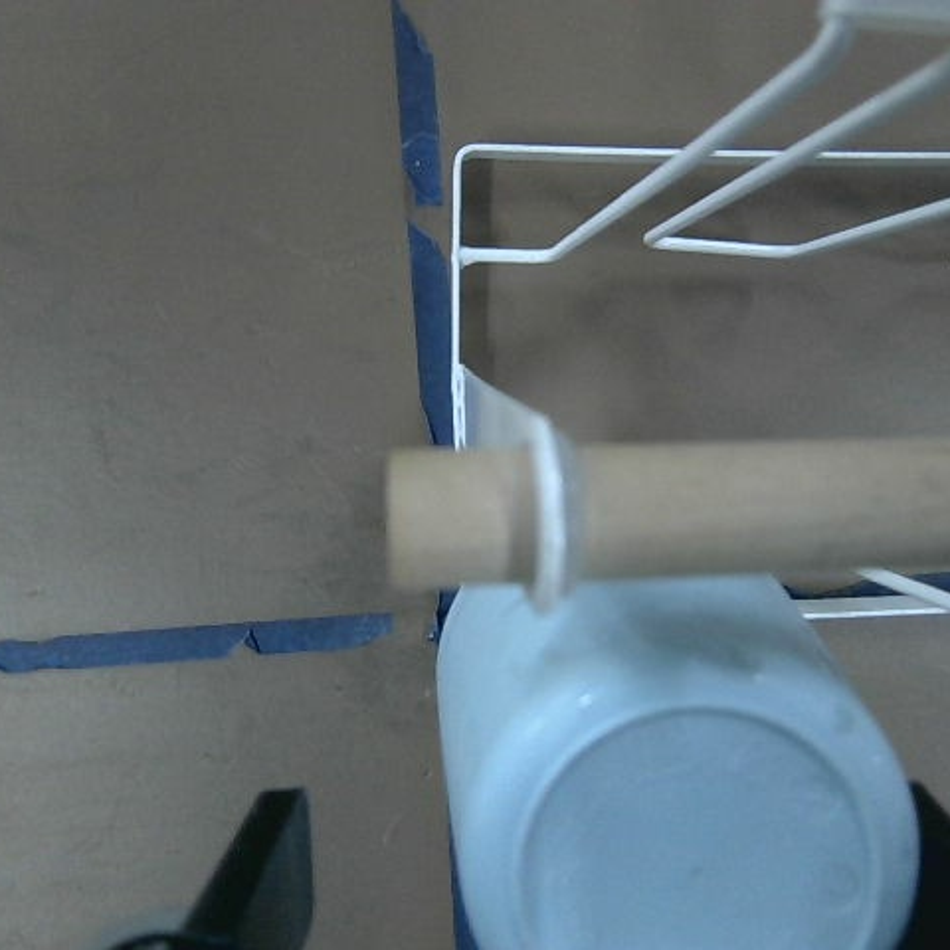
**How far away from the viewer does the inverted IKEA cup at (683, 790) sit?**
10.3 centimetres

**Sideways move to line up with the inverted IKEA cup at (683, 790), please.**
0.7 centimetres right

